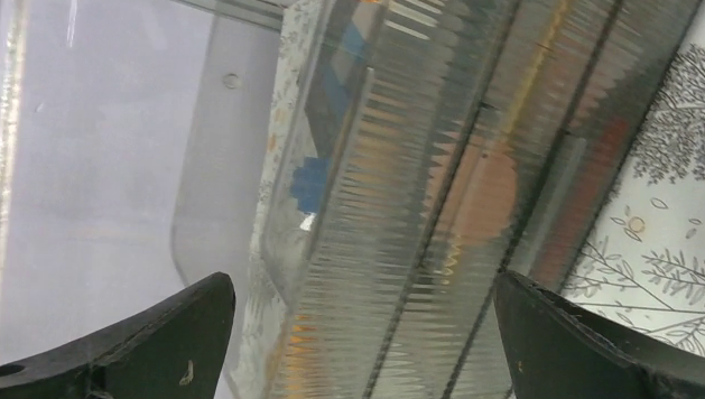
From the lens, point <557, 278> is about 246 mm away.
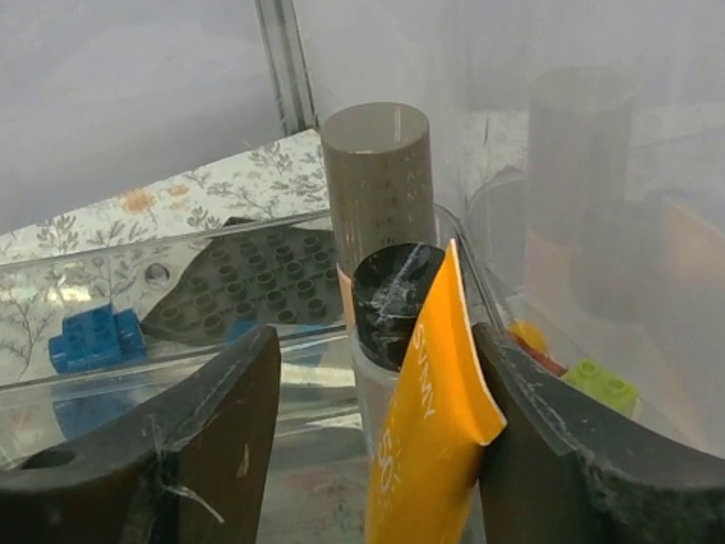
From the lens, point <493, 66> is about 382 mm away.
